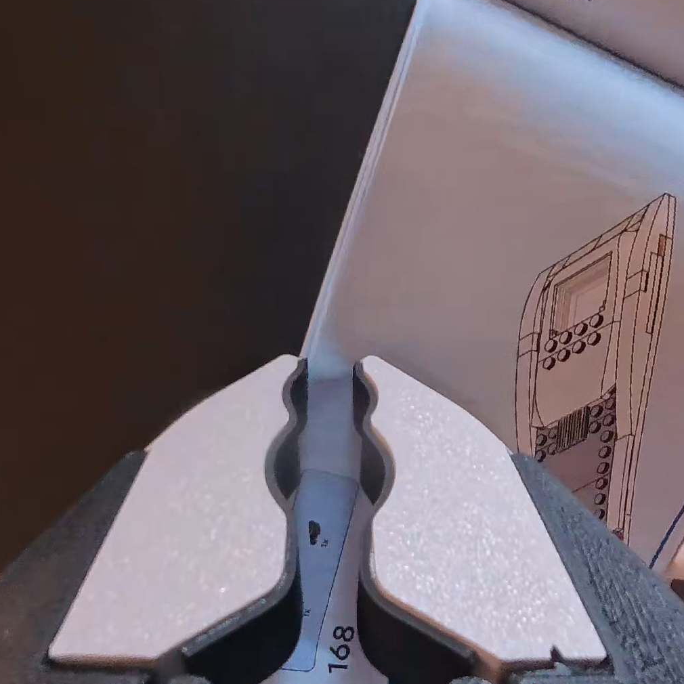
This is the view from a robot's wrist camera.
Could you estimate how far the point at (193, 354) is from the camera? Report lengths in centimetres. 14.3
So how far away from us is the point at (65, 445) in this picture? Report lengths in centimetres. 13.6
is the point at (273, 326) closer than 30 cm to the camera Yes.
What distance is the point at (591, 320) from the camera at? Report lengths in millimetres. 145
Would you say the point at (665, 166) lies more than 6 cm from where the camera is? Yes.
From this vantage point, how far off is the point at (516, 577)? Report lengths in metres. 0.070
